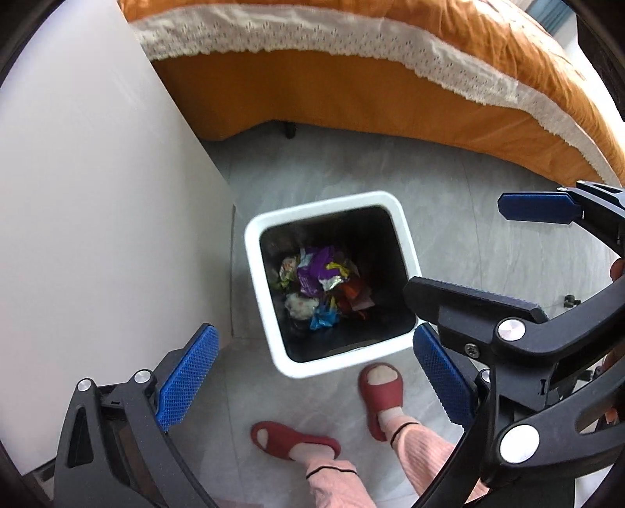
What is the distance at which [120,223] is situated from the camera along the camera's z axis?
0.504 feet

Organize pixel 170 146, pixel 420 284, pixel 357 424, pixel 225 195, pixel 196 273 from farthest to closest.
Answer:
pixel 357 424
pixel 225 195
pixel 196 273
pixel 170 146
pixel 420 284

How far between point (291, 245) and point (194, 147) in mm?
252

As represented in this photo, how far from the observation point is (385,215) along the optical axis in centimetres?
32.3

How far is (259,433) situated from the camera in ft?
1.65

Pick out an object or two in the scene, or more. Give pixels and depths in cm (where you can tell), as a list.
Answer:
- crumpled purple snack bag [312,274]: 42.7 cm
- white square bin [332,204]: 30.0 cm
- white cabinet panel [97,195]
- orange bed [391,97]: 37.7 cm

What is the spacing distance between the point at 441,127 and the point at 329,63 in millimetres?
321

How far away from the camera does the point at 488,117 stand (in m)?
0.35

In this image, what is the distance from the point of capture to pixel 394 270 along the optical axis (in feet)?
1.13

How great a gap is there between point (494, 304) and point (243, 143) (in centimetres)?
72.7

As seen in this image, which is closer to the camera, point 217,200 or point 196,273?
point 196,273

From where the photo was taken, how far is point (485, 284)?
60.0cm

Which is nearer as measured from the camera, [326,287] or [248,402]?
[326,287]

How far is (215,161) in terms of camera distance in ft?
2.03

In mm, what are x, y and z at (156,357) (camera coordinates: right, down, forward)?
(-163, 100, 199)

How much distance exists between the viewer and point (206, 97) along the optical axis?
351 millimetres

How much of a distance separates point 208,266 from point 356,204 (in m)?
0.26

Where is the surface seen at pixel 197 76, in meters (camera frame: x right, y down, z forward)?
(-0.199, -0.320, 0.285)
